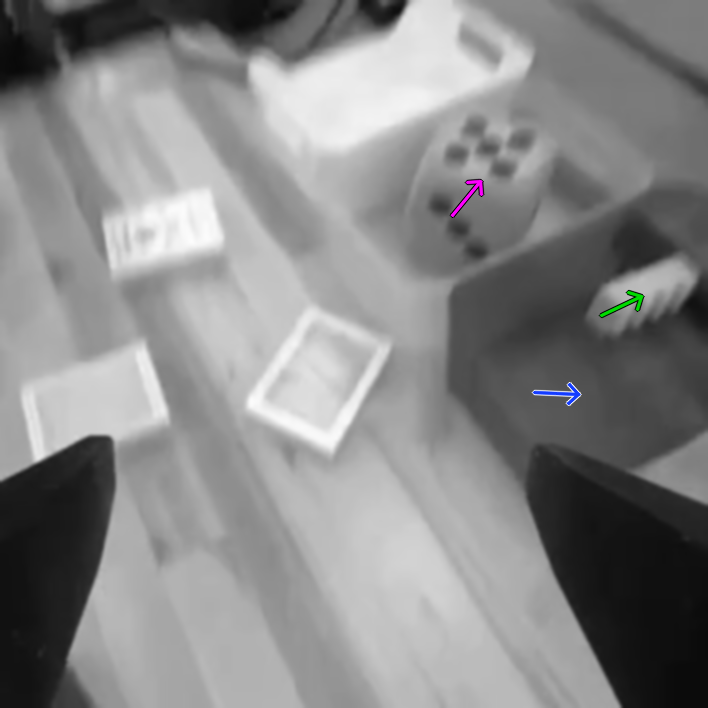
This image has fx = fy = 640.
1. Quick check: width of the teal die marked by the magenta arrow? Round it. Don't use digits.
eight centimetres
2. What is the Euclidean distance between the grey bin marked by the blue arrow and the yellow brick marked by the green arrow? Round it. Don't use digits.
eight centimetres
